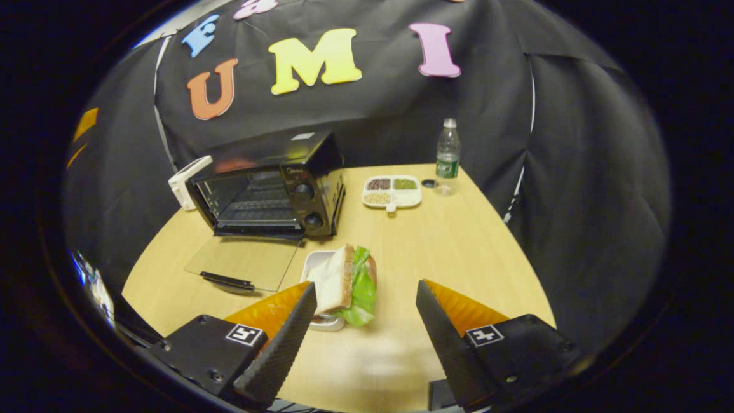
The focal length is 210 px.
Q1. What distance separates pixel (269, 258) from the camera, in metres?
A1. About 0.386 m.

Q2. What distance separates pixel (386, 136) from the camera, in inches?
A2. Close to 26.9 in.

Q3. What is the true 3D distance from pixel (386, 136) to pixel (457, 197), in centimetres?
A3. It comes to 36.0 cm.

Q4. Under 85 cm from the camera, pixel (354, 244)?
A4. Yep

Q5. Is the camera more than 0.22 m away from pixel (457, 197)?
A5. Yep

